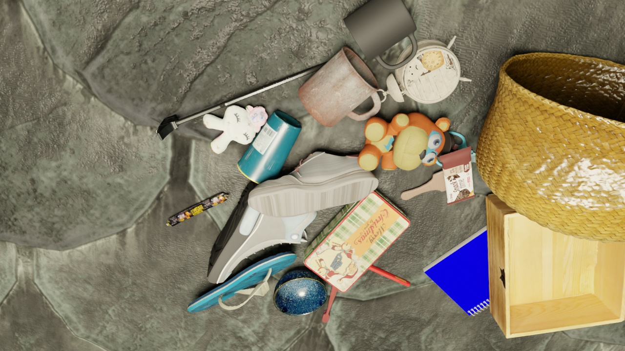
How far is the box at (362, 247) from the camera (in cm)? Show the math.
Edges: (390, 201), (322, 279)
Real span ≈ 20.3 cm
Apparent span = √((390 − 322)² + (279 − 201)²) = 103 px
Focal length ≈ 450 px
Distance from the camera = focal length × real span ÷ apparent span = 450 × 20.3 ÷ 103 = 88.7 cm
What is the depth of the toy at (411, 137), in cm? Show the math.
Edges: (364, 143), (454, 143)
Real span ≈ 15.7 cm
Apparent span = 454 − 364 = 90 px
Distance from the camera = focal length × real span ÷ apparent span = 450 × 15.7 ÷ 90 = 78.5 cm
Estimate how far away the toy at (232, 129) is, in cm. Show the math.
Edges: (206, 127), (264, 108)
Real span ≈ 11.0 cm
Apparent span = √((264 − 206)² + (127 − 108)²) = 61 px
Distance from the camera = focal length × real span ÷ apparent span = 450 × 11.0 ÷ 61 = 81.1 cm
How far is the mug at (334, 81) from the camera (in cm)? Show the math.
Edges: (315, 120), (370, 69)
Real span ≈ 12.4 cm
Apparent span = √((370 − 315)² + (120 − 69)²) = 75 px
Distance from the camera = focal length × real span ÷ apparent span = 450 × 12.4 ÷ 75 = 74.4 cm
